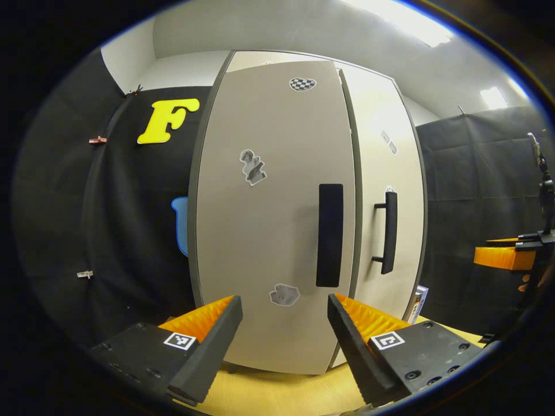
the spot at pixel (158, 203) depth (millimetres)	667
the spot at pixel (441, 244) depth (millimetres)	861
the spot at pixel (362, 323) depth (millimetres)	87
